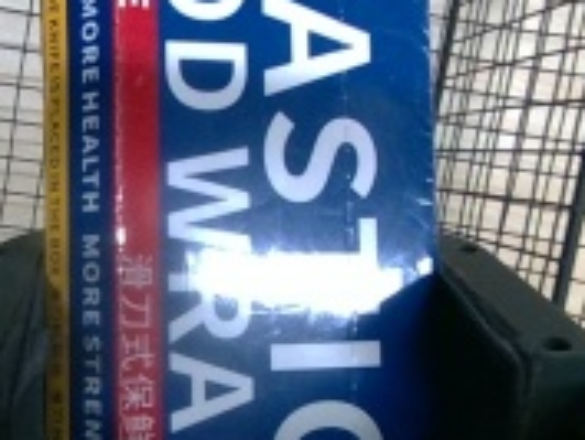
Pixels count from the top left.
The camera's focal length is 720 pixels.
Where in the image do you see the plastic-wrap box, and how far from the camera (in cm)? (Use 'skip' if it's out of view.)
column 252, row 173, 8.5 centimeters

Work out how far the point at column 94, row 87 is from the camera's viewpoint.
Roughly 8.0 centimeters.

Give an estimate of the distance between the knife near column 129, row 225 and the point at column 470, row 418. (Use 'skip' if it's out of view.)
skip

